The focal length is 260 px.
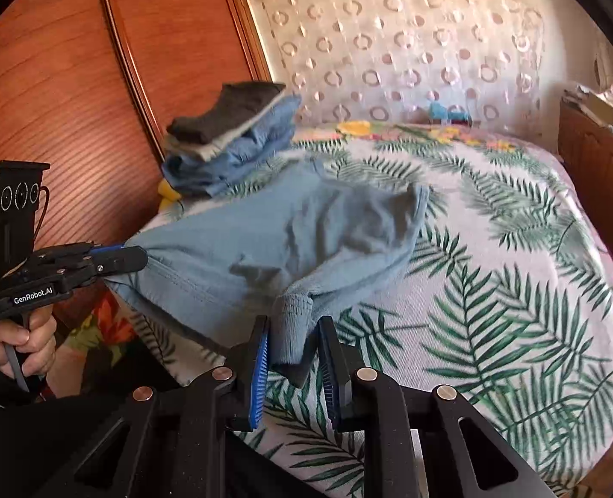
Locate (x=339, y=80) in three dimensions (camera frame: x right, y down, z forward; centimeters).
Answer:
(28.2, -138.2, 186.1)

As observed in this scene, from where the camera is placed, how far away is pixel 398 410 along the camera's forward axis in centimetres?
6.0

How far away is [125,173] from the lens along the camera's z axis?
2.441 ft

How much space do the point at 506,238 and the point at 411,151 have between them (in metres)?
0.271

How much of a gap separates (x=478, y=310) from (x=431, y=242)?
0.095 m

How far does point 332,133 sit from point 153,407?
1453 millimetres

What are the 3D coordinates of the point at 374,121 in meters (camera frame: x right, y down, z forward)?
(0.571, -1.056, 1.981)

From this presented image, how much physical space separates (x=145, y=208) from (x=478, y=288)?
0.990 meters

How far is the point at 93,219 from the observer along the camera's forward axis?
0.661m

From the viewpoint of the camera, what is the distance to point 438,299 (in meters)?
0.206

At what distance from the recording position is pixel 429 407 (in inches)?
2.63

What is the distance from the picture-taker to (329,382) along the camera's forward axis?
0.267 ft

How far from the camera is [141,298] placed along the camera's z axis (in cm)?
15.6

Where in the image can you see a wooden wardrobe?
[82, 115]

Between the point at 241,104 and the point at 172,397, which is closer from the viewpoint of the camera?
the point at 172,397

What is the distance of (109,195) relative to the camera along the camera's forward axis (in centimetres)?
70.2

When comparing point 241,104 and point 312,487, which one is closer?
point 312,487

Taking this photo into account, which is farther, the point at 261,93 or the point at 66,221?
the point at 66,221
